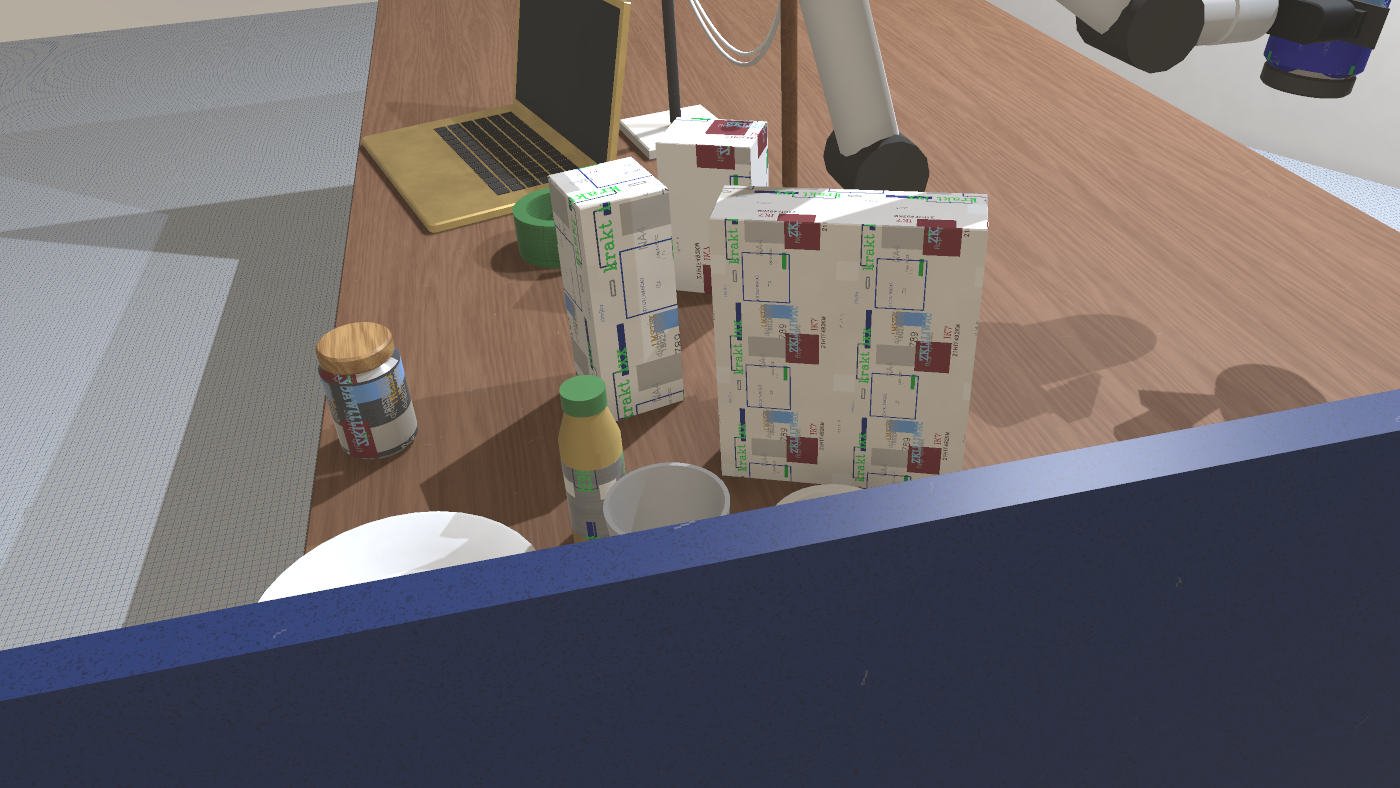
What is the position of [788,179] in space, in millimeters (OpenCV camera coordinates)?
(90, -219, 1081)

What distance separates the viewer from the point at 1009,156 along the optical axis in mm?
1279

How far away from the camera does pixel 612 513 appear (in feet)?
2.058

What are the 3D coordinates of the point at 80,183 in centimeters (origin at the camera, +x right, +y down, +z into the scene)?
(-188.2, -63.9, 321.2)

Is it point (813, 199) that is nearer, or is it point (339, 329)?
point (813, 199)

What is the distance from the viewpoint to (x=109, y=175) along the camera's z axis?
325.4 cm

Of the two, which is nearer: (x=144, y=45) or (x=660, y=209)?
(x=660, y=209)

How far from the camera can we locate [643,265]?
2.646 ft

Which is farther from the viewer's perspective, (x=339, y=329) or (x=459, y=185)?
(x=459, y=185)

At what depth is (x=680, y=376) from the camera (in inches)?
34.49

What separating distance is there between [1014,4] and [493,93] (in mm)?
2387

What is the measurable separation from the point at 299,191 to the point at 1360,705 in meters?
3.080

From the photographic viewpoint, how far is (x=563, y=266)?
0.851 meters

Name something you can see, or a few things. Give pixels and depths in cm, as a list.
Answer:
- box [845, 331]: 71.1 cm

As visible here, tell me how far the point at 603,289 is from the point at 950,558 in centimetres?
50.8

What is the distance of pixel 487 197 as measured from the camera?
123.3cm

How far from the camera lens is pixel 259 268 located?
8.759 ft

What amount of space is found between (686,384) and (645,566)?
0.599m
